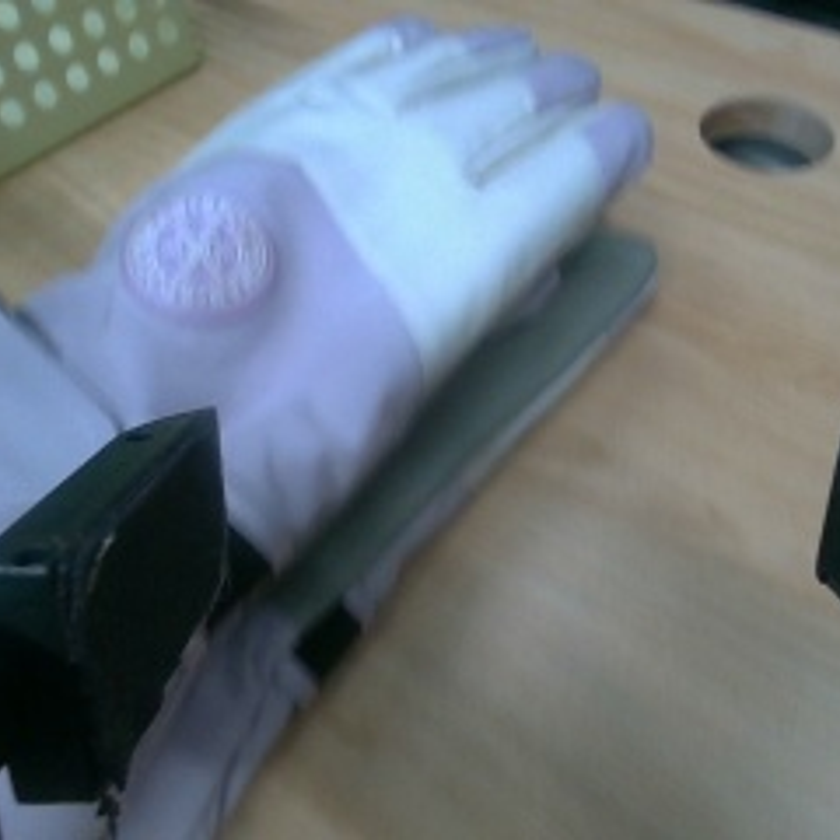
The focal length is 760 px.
Panning which way, left or right, would carry the round embossed lilac badge out of view before it ever reaches the centre?
A. left
B. right
Answer: B.
If this photo were cut into a left photo and a right photo, which one, left or right, would the round embossed lilac badge mostly fit into?
A. left
B. right
Answer: A.
